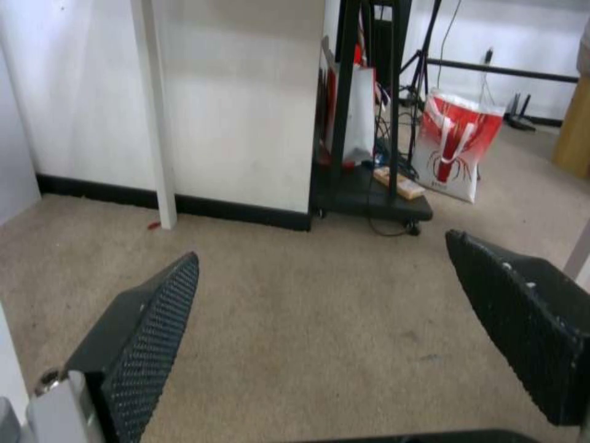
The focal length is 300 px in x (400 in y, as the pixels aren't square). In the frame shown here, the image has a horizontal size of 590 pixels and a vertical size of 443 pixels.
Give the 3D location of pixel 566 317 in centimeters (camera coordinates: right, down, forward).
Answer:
(6.1, 1.5, 6.7)

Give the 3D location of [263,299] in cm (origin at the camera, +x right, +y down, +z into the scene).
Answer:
(-8.0, 12.9, 71.9)

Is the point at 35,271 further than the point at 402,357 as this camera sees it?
Yes

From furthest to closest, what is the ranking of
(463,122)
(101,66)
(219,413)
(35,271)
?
(463,122), (101,66), (35,271), (219,413)

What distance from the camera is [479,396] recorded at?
579 millimetres

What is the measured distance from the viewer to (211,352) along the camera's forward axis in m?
0.597

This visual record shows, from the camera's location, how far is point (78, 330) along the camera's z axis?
1.989 feet

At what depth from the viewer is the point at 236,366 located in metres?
0.578

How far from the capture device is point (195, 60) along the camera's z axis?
0.800 m

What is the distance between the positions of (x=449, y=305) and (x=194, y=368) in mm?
622

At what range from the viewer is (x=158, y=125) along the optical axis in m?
0.786

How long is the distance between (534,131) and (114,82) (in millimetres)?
3008

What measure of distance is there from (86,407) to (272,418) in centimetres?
49.6

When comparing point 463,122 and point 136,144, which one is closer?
point 136,144

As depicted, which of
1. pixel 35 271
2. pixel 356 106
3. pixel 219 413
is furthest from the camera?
pixel 356 106

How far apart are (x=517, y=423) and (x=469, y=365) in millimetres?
107

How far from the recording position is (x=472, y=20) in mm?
2480

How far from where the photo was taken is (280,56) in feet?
2.571

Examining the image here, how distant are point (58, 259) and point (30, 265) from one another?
0.180 feet

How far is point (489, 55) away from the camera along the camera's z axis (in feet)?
8.355

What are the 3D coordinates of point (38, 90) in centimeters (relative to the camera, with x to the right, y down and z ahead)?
(-76.0, -30.3, 86.2)

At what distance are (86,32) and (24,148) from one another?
342 mm
